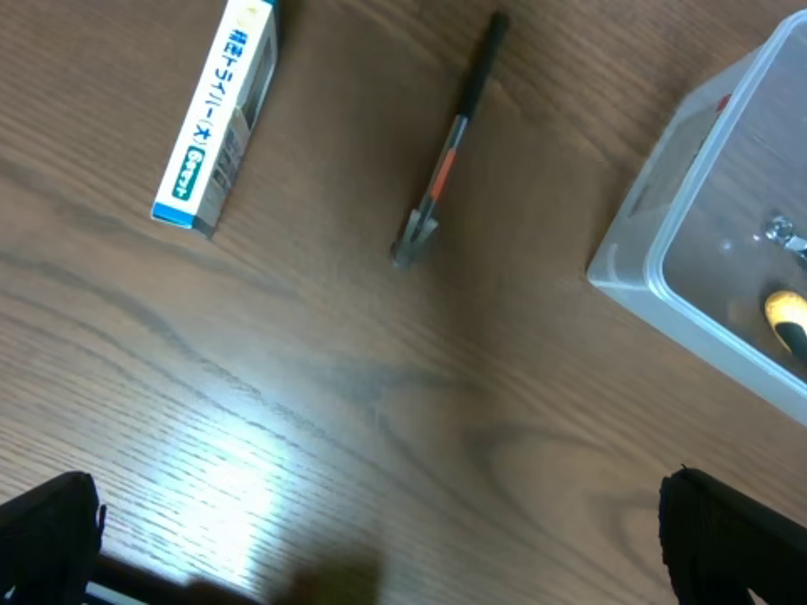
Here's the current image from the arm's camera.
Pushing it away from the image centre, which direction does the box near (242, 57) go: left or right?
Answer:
left
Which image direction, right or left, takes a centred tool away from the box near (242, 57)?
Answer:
right
